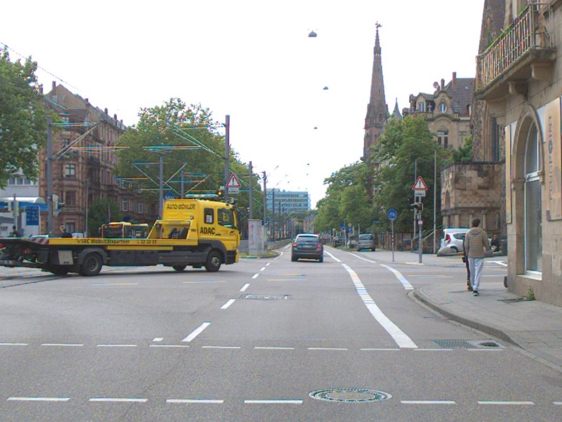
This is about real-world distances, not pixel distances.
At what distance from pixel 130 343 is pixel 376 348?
330 cm

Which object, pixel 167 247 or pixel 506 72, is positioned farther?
pixel 167 247

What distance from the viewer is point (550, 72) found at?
1772 cm

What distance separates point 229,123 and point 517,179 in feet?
103

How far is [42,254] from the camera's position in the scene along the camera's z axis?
30142 millimetres

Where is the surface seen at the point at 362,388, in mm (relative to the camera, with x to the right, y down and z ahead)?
(785, 1627, 8763)

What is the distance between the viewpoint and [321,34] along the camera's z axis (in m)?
37.1

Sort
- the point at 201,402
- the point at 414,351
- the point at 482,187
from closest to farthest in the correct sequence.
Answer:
the point at 201,402
the point at 414,351
the point at 482,187

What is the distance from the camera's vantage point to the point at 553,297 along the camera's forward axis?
17.9 metres

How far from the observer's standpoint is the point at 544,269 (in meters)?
18.4

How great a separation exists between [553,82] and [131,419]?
12879 millimetres

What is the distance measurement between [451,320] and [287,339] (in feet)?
17.2

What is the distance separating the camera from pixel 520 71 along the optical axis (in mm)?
18627

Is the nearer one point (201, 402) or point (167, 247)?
point (201, 402)

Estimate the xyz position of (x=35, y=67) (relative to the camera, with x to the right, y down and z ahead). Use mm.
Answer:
(-21316, -11934, 81005)

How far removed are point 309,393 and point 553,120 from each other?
35.7ft

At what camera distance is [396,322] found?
1644cm

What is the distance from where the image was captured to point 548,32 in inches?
691

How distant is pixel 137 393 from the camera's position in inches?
336

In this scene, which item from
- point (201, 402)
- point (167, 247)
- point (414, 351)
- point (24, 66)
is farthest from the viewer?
point (24, 66)

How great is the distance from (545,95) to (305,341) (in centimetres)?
825

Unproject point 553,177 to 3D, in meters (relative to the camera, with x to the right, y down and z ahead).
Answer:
(5.36, -0.64, 17.71)
